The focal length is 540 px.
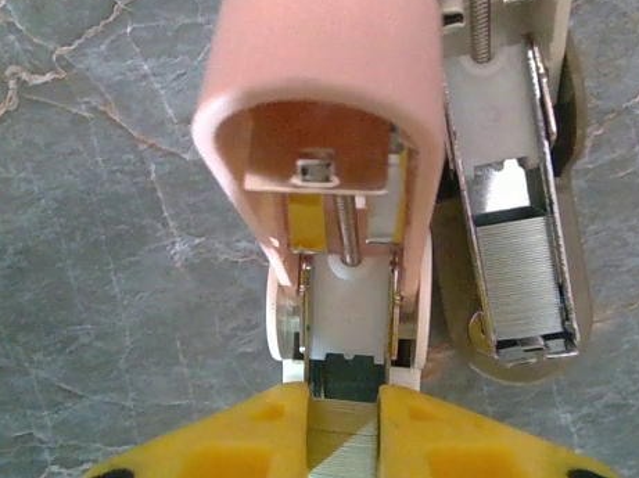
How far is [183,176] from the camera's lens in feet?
0.39

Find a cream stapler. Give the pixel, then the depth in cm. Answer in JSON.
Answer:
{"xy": [523, 269], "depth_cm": 9.2}

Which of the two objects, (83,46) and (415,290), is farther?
(83,46)

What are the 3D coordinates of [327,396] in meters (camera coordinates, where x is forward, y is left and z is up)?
(0.096, -0.002, -0.027)

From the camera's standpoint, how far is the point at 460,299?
10.1 cm

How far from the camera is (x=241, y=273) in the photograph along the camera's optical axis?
0.390 feet

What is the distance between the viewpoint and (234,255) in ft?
0.39

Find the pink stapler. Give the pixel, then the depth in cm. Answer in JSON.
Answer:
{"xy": [323, 33], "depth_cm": 4.1}

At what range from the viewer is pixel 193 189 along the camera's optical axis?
118mm

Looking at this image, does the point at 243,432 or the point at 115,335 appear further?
the point at 115,335

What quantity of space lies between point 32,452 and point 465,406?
101 millimetres

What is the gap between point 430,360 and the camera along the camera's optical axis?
4.48 inches

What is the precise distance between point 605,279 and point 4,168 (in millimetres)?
132

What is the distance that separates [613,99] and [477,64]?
0.117 ft

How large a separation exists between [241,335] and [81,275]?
0.129 feet

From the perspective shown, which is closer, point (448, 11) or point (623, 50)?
point (448, 11)

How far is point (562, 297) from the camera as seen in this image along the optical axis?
0.301 ft

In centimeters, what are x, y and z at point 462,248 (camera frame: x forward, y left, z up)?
(9.7, -2.6, -0.2)

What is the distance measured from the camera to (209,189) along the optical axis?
118 mm
